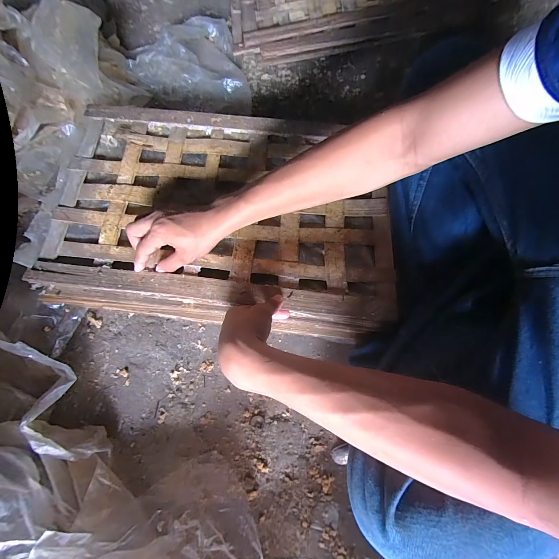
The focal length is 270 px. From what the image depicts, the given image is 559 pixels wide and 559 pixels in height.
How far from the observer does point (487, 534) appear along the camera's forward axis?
0.693 feet

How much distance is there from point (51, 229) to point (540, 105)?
23.33 inches

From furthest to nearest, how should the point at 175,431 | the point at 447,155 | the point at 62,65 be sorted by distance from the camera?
1. the point at 62,65
2. the point at 175,431
3. the point at 447,155

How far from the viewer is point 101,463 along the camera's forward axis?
386 millimetres

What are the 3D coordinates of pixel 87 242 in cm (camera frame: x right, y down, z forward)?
(-29.9, -5.8, 41.9)

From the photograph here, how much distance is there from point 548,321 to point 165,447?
53.3cm

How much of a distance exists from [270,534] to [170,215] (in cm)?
47.3

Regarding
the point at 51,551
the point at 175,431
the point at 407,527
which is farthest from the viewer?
the point at 175,431

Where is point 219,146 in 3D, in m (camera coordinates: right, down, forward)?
(-0.104, -0.230, 0.466)

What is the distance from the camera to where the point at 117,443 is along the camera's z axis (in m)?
0.426

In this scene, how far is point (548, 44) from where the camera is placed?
0.178 metres

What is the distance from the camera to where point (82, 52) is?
1.526ft

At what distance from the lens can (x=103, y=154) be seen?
1.572 feet

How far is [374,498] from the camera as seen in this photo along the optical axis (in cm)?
23.3

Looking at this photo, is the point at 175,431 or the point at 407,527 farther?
the point at 175,431

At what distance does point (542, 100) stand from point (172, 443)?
0.582 metres

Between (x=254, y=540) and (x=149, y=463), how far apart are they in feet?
0.624

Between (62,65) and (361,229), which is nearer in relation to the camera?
(361,229)

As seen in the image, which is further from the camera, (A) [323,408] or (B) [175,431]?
(B) [175,431]

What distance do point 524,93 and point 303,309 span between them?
294 mm

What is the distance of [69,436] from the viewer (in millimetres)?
392

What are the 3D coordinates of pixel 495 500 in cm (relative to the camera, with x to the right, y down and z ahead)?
(15.0, 15.4, 18.8)

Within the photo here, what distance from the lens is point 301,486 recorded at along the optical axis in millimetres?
410
